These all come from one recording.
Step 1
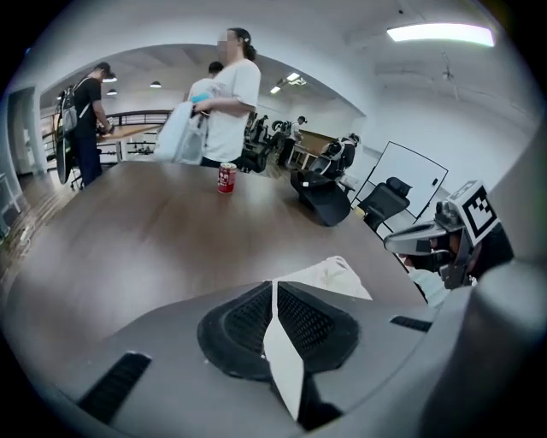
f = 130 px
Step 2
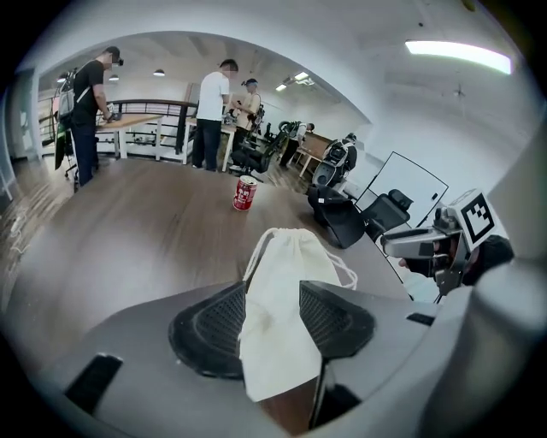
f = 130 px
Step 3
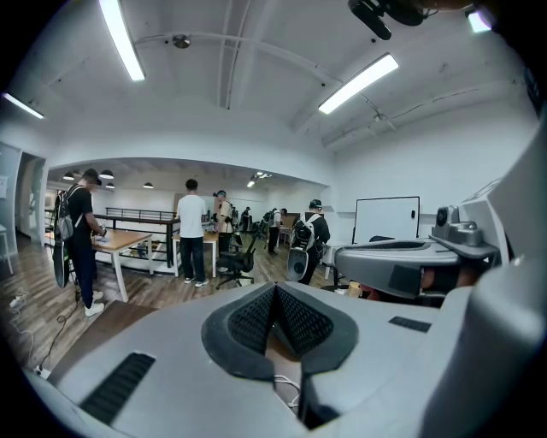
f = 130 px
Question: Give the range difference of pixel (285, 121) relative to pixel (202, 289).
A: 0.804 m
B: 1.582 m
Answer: A

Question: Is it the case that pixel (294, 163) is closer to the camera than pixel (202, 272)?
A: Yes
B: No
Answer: B

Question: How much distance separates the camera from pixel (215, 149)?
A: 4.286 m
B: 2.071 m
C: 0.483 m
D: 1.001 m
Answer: B

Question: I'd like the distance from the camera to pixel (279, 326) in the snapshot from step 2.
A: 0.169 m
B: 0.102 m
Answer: A

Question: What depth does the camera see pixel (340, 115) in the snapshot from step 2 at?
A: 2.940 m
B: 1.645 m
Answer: A

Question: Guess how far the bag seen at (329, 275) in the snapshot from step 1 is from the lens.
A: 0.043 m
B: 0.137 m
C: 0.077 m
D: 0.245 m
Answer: D

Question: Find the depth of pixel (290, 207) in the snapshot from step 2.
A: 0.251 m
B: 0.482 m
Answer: B

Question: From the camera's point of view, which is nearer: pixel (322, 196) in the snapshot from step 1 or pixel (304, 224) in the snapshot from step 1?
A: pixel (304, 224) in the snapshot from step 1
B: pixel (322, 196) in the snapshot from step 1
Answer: A

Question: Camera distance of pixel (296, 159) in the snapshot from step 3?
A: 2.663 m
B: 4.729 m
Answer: A

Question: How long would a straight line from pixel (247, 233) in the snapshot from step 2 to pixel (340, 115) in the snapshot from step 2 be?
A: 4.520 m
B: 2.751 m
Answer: A

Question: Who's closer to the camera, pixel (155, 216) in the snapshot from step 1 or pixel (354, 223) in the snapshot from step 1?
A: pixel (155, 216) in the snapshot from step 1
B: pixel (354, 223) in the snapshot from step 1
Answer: A

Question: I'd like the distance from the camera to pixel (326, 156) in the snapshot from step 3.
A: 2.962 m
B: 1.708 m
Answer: A

